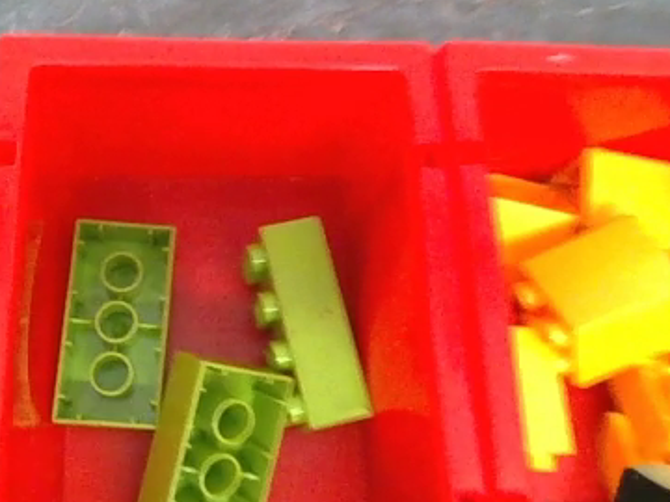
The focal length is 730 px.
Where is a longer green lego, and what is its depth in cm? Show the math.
Pixel: (224, 419)
Edges: (146, 464), (267, 495)
Size in pixels = sqrt((267 - 146)**2 + (495 - 464)**2) = 125 px
Physical size ~ 3.8 cm
Depth = focal length * physical size / size in pixels = 730 * 3.8 / 125 = 22.2 cm
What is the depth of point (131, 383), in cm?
22.7
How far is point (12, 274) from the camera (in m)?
0.17
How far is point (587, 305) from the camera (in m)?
0.22
